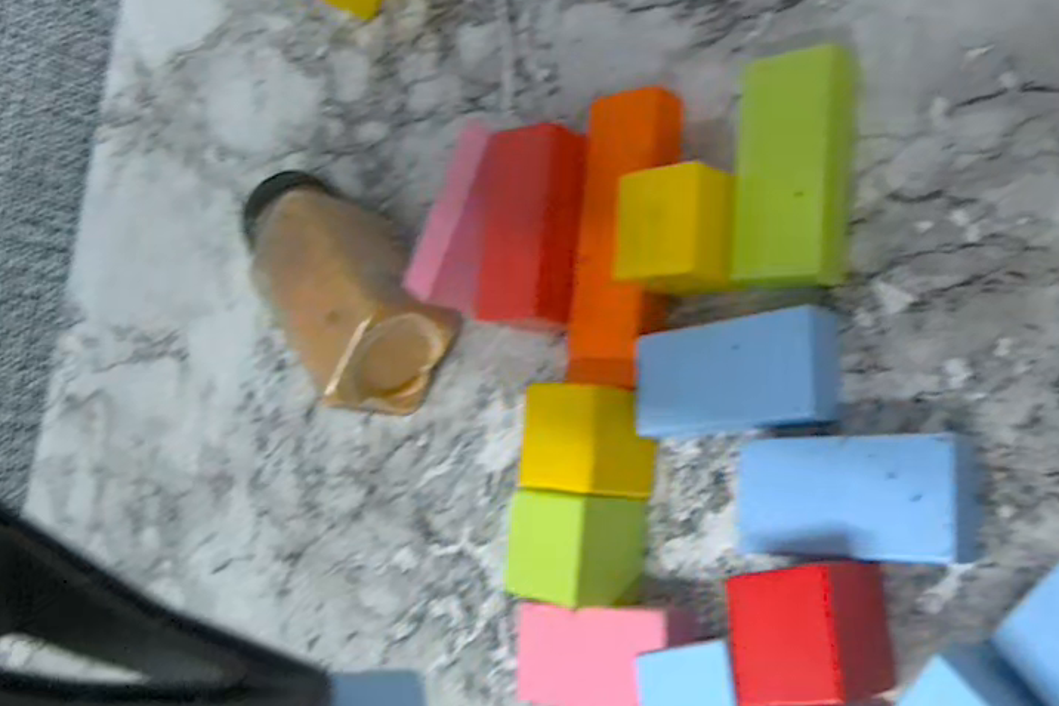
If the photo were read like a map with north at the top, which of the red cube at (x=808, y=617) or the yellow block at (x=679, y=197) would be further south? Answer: the red cube
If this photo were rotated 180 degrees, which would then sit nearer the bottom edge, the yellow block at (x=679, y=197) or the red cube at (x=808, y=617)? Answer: the yellow block
